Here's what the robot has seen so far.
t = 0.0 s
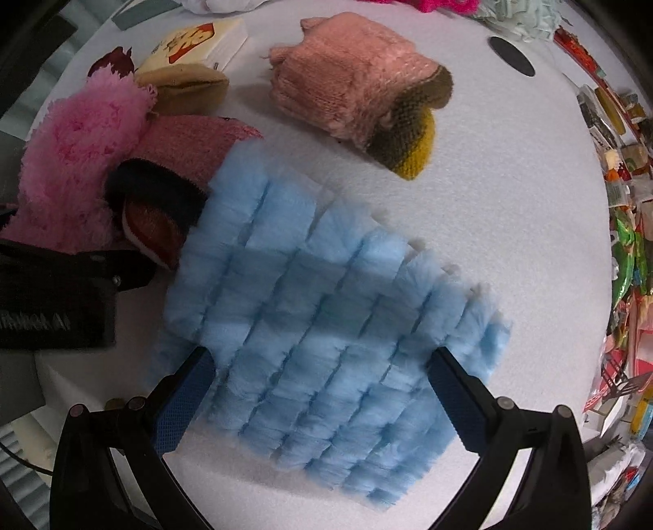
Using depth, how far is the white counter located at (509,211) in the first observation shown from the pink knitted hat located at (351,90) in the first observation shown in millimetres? 91
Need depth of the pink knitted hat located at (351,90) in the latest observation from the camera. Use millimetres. 69
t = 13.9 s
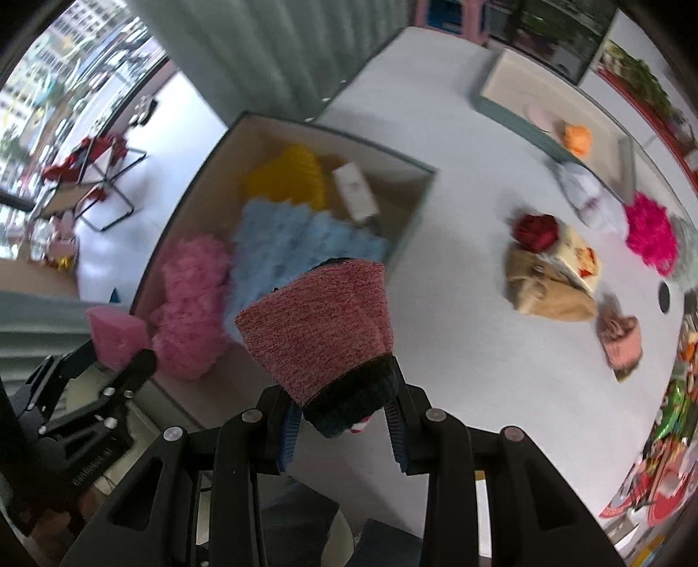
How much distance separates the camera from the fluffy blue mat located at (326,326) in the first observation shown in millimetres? 88
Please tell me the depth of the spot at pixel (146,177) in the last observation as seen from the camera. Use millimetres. 1073
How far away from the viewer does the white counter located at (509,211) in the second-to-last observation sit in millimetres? 94
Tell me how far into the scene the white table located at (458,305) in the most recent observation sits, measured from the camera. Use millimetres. 259
